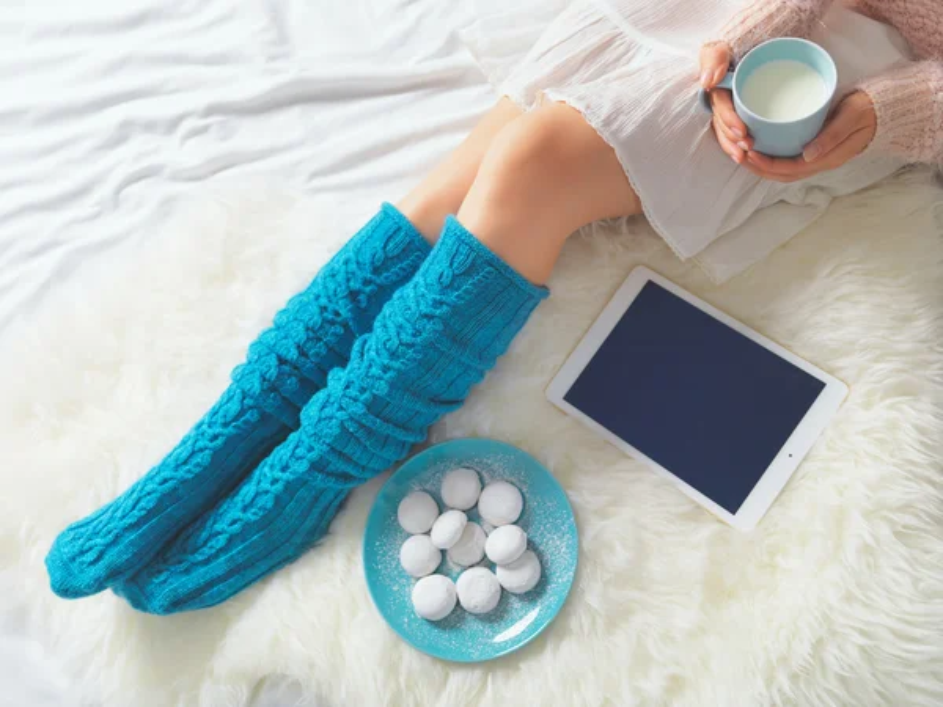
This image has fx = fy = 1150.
The blue ceramic mug at pixel (x=781, y=129) is approximately 88 millimeters in width.
Measured across, the white tablet at pixel (x=695, y=396) comes to 145 millimeters.
Based on the photo, the length of the white tablet at pixel (x=695, y=396) is estimated at 214 millimeters.
